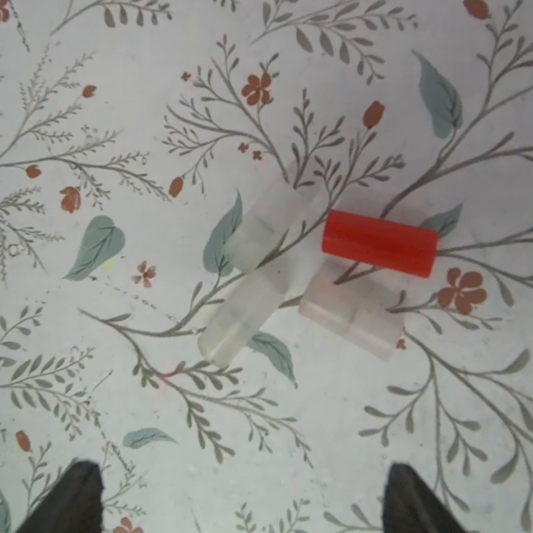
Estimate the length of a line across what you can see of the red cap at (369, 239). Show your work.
Physical size ~ 3.8 cm
Endpoints: (324, 229), (436, 255)
Size in pixels = sqrt((436 - 324)**2 + (255 - 229)**2) = 115 px
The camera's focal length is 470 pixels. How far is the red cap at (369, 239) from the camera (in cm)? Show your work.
Distance from the camera = focal length * physical size / size in pixels = 470 * 3.8 / 115 = 15.5 cm
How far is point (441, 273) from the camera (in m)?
0.17
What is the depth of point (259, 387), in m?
0.19
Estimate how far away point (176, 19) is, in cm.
20.6
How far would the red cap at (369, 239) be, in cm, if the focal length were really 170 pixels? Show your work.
Distance from the camera = focal length * physical size / size in pixels = 170 * 3.8 / 115 = 5.6 cm
